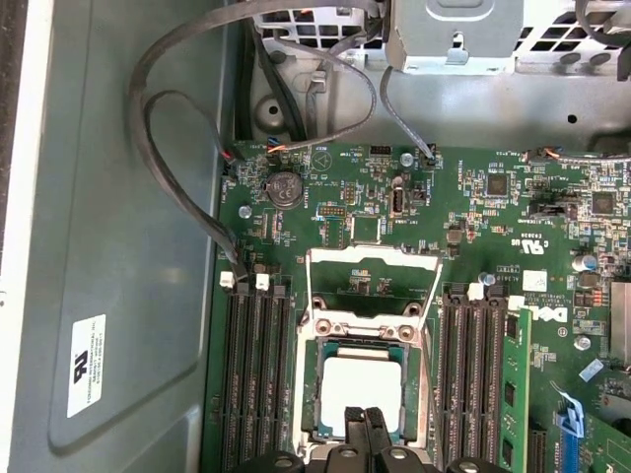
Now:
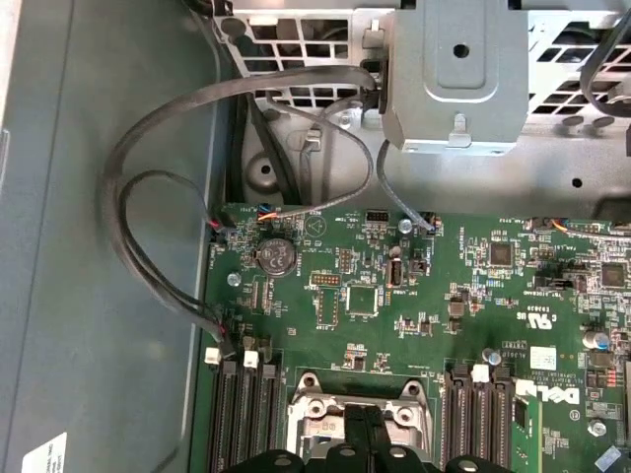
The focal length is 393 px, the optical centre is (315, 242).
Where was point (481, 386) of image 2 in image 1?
[476, 304]
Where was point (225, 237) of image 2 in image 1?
[236, 173]
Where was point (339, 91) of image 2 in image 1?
[344, 28]
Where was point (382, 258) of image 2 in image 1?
[384, 190]
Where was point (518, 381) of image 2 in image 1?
[510, 298]
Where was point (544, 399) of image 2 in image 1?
[535, 318]
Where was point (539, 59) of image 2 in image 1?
out of view
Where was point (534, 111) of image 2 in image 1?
[532, 49]
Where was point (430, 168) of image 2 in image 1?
[431, 105]
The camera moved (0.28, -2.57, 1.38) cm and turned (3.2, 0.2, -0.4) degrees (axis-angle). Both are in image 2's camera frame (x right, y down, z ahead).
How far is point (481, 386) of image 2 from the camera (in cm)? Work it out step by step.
In image 1: (476, 304)
Lens distortion: small
With the camera's turn undone = (476, 304) rotated by (-3.2, -0.2, 0.4) degrees = (476, 328)
Parallax in y = 328 − 386 = -58 px
Pixels from centre = 328 − 242 = 86 px
Depth = (focal length × move down − pixels from centre × move ahead) ÷ parallax = (393 × (-2.57) − 86 × 1.38) ÷ (-58) = (-1010.01 − 118.68) ÷ (-58) = -1128.69 ÷ (-58) = 19.5 cm
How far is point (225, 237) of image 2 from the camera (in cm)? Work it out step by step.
In image 1: (236, 173)
Lens distortion: small
With the camera's turn undone = (236, 173) rotated by (-3.2, -0.2, 0.4) degrees = (236, 195)
Parallax in y = 195 − 237 = -42 px
Pixels from centre = 195 − 242 = -47 px
Depth = (focal length × move down − pixels from centre × move ahead) ÷ parallax = (393 × (-2.57) − (-47) × 1.38) ÷ (-42) = (-1010.01 − (-64.86)) ÷ (-42) = -945.15 ÷ (-42) = 22.5 cm
